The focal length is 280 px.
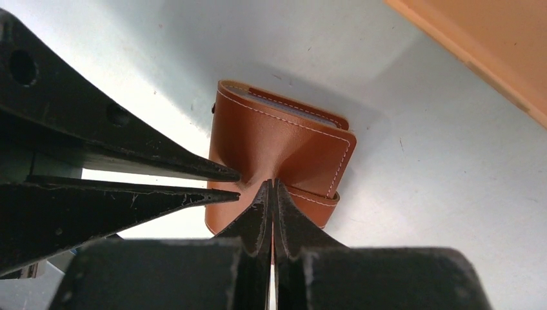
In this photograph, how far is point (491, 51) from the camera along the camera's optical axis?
115 mm

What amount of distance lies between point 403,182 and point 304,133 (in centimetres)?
6.8

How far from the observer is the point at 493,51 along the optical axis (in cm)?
11.4

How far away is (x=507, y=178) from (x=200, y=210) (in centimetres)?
19.5

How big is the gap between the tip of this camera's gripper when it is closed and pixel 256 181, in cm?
1.3

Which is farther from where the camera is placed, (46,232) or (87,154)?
(87,154)

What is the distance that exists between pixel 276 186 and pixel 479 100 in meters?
0.101

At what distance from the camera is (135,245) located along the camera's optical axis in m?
0.033

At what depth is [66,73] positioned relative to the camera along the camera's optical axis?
76 mm

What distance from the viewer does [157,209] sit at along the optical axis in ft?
0.351

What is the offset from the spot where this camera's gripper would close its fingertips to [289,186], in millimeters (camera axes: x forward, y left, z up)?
(1, -9, 0)

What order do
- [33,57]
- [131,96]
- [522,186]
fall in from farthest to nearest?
[131,96] → [522,186] → [33,57]

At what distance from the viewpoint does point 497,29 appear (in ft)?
0.364

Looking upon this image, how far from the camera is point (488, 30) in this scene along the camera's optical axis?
0.112 m

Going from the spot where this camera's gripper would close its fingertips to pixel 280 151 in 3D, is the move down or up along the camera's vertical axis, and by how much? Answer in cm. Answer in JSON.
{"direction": "up", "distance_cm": 1.9}

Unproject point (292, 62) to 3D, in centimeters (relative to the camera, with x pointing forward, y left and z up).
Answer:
(14.2, -0.8, 4.7)

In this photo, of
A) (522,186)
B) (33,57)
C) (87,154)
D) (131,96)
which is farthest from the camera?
(131,96)

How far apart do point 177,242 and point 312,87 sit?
12.5 cm

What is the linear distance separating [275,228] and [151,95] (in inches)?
5.30

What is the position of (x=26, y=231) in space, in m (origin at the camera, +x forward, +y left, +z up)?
(0.065, 0.059, -0.018)

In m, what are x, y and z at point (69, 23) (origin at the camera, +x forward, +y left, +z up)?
(0.167, 0.126, 0.080)

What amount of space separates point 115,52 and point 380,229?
0.651ft

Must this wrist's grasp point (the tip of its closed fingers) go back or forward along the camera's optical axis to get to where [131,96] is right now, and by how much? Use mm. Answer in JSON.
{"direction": "forward", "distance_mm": 31}

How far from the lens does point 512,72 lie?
0.379 ft

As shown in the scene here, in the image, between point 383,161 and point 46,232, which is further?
point 383,161

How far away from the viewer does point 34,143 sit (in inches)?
3.31

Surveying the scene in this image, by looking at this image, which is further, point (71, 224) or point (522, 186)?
point (522, 186)
